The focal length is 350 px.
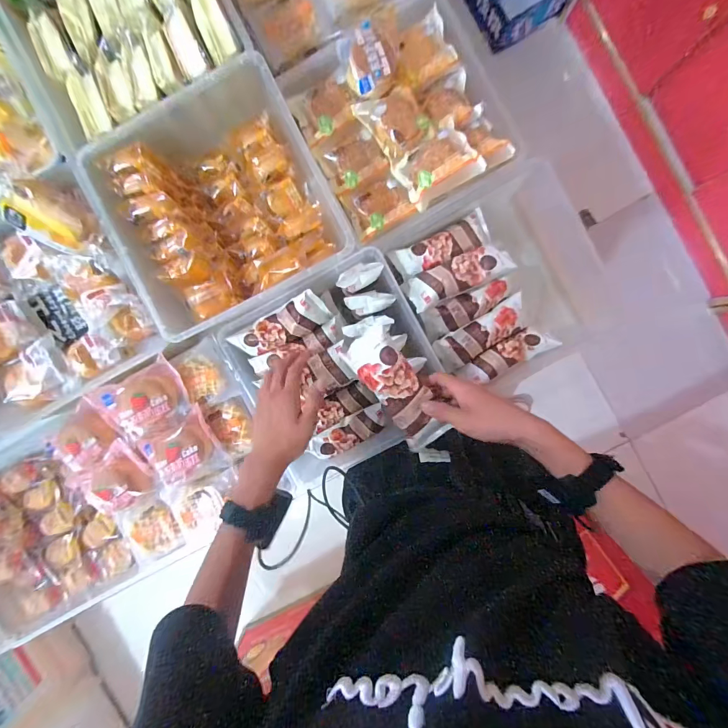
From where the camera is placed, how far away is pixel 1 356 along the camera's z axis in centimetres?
50.1

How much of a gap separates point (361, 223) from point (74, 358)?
484 mm

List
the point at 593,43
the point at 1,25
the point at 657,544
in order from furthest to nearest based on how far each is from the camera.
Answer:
the point at 593,43, the point at 1,25, the point at 657,544

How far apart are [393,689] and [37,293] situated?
2.193 ft

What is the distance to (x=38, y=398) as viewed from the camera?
518 millimetres

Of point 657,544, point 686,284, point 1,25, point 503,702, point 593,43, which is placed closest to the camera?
point 503,702

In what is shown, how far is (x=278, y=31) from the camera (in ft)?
1.790

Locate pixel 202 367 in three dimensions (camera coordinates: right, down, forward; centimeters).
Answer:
(-26.0, 0.5, 56.5)

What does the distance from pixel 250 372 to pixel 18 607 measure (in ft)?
1.956

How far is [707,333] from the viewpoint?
1.187 m

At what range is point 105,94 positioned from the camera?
469mm

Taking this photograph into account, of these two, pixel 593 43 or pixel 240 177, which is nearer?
pixel 240 177

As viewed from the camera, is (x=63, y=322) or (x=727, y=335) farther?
(x=727, y=335)

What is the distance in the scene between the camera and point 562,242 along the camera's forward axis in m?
1.481

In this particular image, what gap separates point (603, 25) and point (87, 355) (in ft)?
4.927

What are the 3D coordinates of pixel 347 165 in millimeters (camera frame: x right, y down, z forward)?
(-26, -310, 549)

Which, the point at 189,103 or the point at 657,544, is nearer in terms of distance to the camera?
the point at 657,544

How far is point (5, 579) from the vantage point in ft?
1.984

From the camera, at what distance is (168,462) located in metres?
0.521

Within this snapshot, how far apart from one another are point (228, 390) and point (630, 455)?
1.341m

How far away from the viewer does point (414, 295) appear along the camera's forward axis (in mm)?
546

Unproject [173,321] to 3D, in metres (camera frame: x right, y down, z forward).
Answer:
(-0.277, -0.062, 0.512)

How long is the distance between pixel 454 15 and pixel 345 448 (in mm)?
1515
